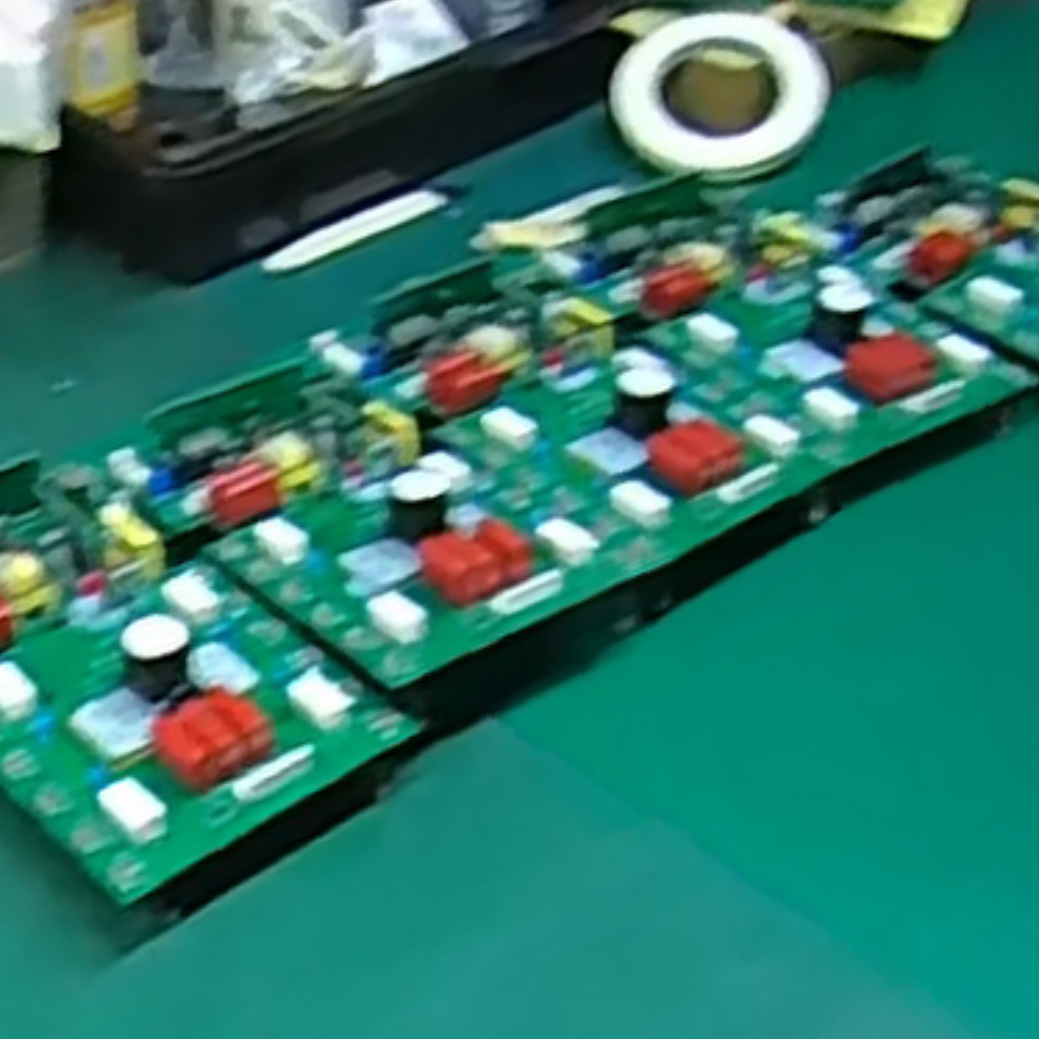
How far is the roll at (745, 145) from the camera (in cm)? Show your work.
Edges: (607, 92), (832, 92)
Real span ≈ 12.8 cm
Span in the image = 832 - 607 = 225 px
Focal length ≈ 1890 px
Depth = focal length * real span / span in the image = 1890 * 12.8 / 225 = 107.5 cm
